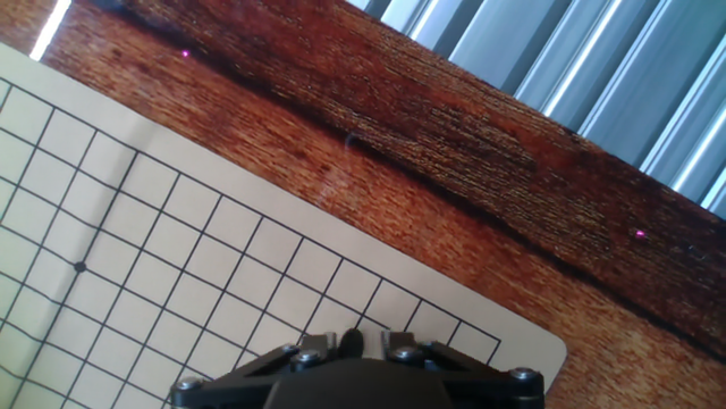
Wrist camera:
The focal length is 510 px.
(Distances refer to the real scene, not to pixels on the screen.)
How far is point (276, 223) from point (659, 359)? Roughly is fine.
0.22 metres
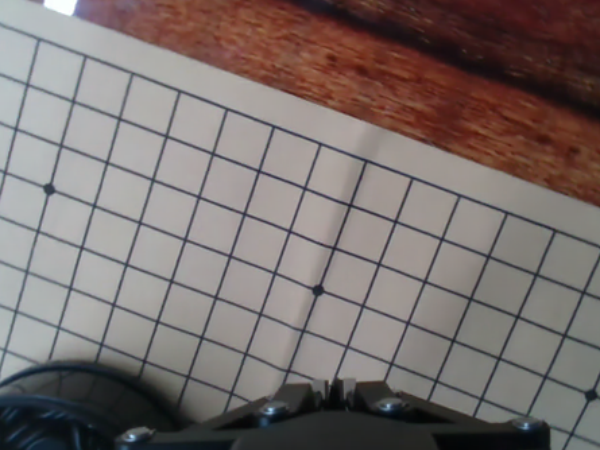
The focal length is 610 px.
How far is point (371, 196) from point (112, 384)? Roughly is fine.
0.16 metres
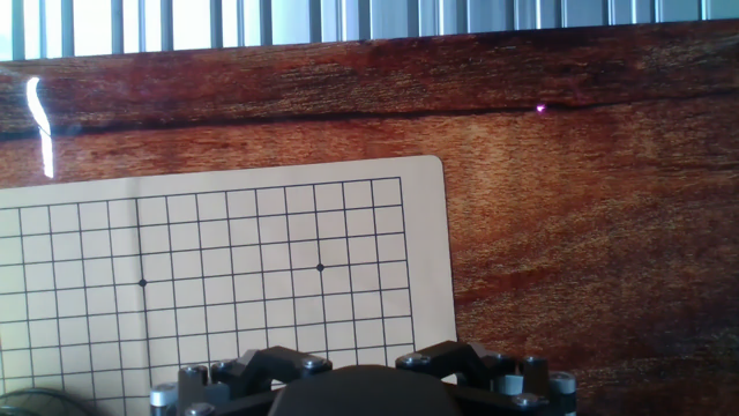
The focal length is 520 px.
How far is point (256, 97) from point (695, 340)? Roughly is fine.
0.41 metres
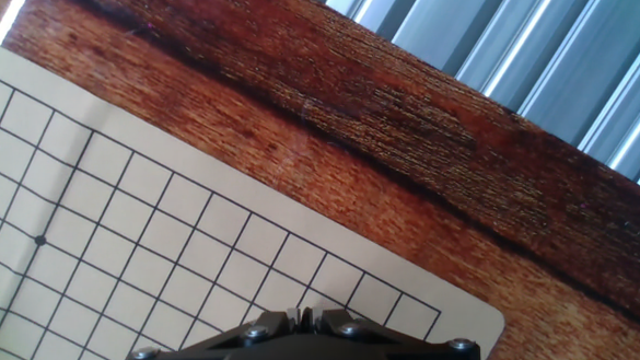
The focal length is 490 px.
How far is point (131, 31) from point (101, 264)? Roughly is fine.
0.13 metres
